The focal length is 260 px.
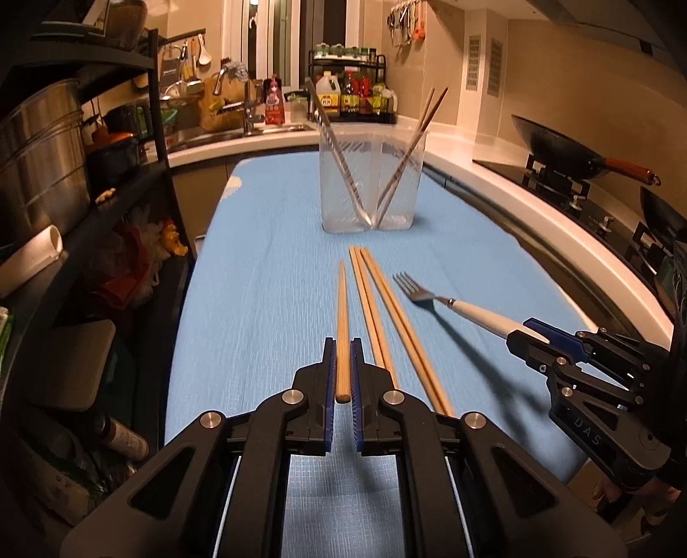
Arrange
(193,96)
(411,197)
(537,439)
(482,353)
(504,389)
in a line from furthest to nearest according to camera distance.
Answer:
(193,96) → (411,197) → (482,353) → (504,389) → (537,439)

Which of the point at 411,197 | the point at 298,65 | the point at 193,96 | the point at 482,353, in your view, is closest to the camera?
the point at 482,353

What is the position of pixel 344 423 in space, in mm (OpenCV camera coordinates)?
(0, 106, 173)

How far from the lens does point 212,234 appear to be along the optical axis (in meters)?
0.379

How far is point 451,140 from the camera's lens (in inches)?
36.63

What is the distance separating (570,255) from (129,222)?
121.1 cm

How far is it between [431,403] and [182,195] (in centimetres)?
99.4

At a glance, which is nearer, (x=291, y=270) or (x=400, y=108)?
(x=291, y=270)

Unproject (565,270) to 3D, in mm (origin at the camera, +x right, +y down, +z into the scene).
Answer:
(396, -15, 349)

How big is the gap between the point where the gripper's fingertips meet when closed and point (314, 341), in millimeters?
108

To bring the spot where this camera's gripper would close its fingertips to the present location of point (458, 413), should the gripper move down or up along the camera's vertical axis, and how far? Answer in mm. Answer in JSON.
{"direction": "down", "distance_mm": 71}

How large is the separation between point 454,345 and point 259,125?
4.458 ft

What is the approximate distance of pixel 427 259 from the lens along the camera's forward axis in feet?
1.097

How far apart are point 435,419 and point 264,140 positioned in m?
0.937

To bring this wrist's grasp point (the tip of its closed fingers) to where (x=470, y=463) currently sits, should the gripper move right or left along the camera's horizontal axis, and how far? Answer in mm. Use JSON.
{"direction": "right", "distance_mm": 31}

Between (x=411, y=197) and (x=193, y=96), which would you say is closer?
(x=411, y=197)

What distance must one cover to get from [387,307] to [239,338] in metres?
0.149

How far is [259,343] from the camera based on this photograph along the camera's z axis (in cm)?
22.7

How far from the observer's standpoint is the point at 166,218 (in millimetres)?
812

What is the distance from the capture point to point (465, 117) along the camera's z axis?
0.961 meters

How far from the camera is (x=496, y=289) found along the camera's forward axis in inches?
11.53

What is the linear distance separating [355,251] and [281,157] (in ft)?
1.704

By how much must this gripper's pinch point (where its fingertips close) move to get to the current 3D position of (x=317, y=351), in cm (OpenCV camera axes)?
(-2.3, 2.8, 9.4)

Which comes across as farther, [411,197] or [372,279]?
[411,197]

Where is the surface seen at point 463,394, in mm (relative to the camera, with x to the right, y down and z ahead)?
(99, 95, 188)

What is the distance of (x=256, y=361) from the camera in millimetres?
213

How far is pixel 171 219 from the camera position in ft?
2.685
